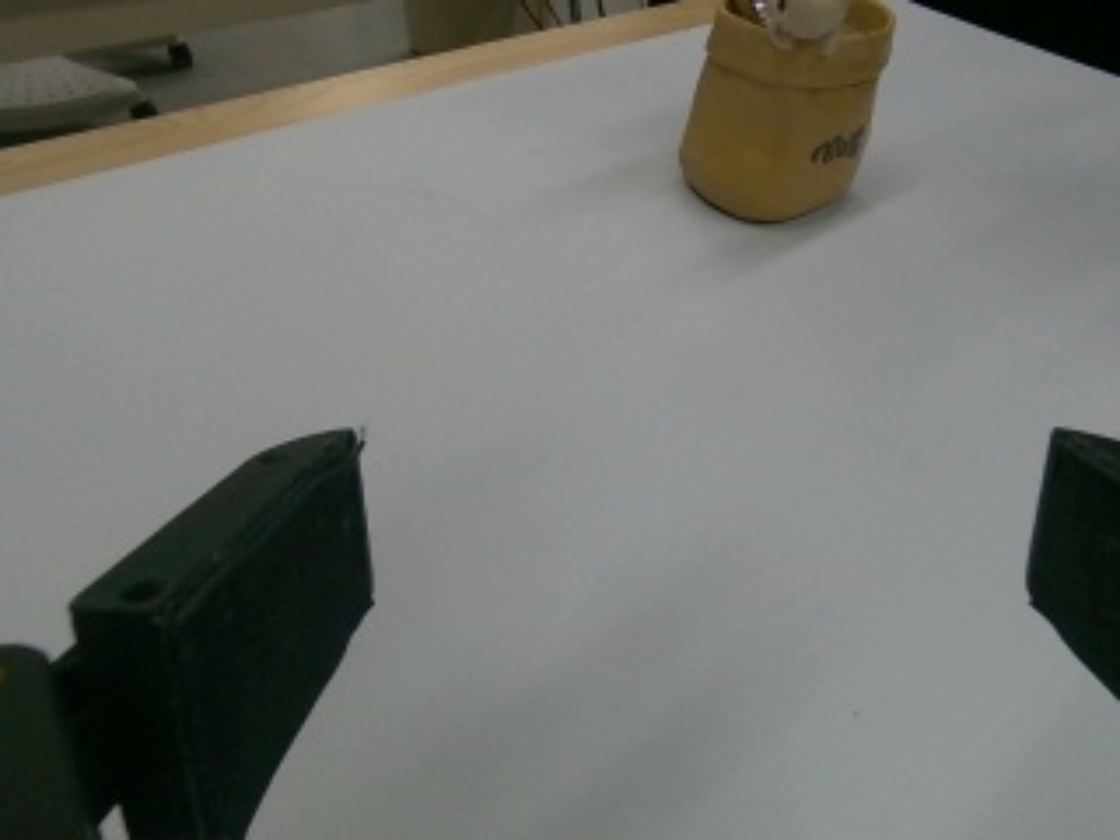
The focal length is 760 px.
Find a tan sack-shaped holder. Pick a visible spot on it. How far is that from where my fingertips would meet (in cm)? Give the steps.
Where the fingertips would meet: at (685, 469), depth ≈ 11.4 cm
Tan sack-shaped holder: at (782, 103), depth ≈ 30.0 cm
Ahead = object depth − fingertip depth = 30.0 − 11.4 = 18.6 cm
Right of the fingertips ≈ 5.4 cm
Down from the fingertips ≈ -13.3 cm
Straight-line distance = √(ahead² + right² + down²) = √(18.6² + 5.4² + (-13.3)²) = 23.5 cm
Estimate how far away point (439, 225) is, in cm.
32.2
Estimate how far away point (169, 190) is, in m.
0.330
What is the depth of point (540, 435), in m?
0.240
